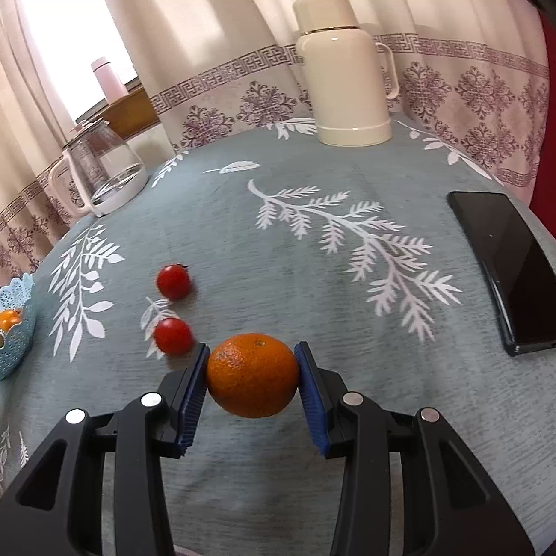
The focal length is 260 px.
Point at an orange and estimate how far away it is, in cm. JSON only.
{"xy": [253, 373], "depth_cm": 9.6}
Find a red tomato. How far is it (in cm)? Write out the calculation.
Pixel: (172, 335)
Edge pixels: (167, 318), (179, 354)
Size in the image = √((179 - 167)² + (354 - 318)²) = 38 px
Real size ≈ 2.6 cm
Distance = focal length · real size / size in the image = 260 · 2.6 / 38 = 17.8 cm
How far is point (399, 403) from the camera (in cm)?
10.9
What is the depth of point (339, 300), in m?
0.166
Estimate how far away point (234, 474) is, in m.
0.108
